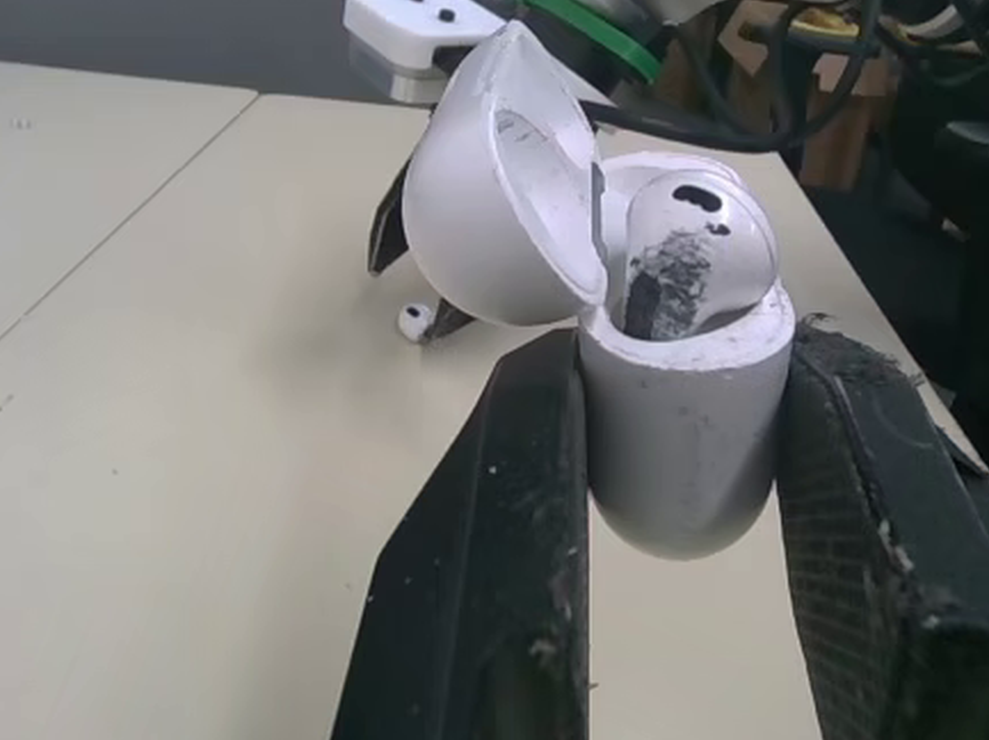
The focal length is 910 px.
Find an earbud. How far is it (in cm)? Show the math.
Position in the image: (700, 234)
Endpoints: (629, 255), (775, 255)
Apparent size = 775 − 629 = 146 px
True size ≈ 1.4 cm
Depth = focal length × true size / apparent size = 910 × 1.4 / 146 = 8.7 cm
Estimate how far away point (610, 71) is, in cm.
34.0
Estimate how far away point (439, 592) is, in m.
0.06
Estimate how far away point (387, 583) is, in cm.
6.4
